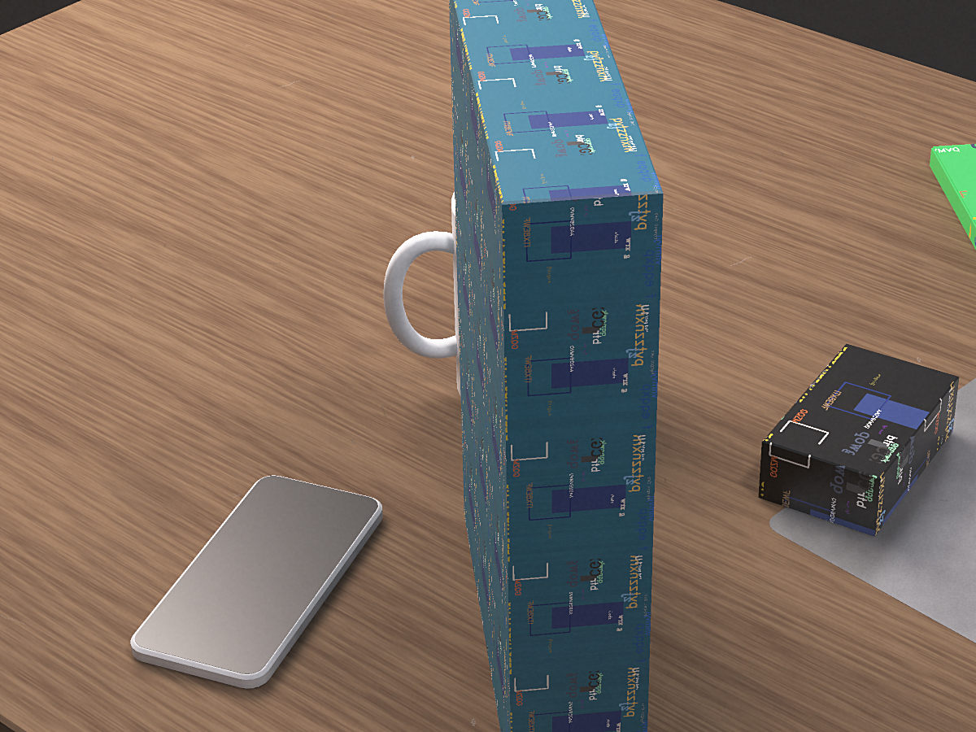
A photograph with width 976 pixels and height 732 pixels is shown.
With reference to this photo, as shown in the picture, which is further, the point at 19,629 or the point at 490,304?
the point at 19,629

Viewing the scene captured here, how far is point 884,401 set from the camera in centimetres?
110.3

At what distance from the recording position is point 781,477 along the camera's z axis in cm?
108.2

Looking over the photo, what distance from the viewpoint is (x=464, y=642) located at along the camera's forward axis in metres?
1.012

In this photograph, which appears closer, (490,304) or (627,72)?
(490,304)

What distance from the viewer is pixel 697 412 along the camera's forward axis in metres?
1.160

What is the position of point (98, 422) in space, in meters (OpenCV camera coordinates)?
(-0.203, 0.030, 1.162)

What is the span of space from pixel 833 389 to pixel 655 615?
166 mm

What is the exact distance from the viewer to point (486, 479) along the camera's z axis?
3.053ft

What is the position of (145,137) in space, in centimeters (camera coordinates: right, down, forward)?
(-22.0, -14.7, 142.8)

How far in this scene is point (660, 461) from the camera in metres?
1.125

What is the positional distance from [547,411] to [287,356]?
412 millimetres

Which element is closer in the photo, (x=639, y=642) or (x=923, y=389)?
(x=639, y=642)

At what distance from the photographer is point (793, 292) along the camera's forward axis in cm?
125.7

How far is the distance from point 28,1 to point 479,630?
10.081 feet

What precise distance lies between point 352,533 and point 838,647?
23.6cm

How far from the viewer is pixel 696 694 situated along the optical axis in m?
0.979
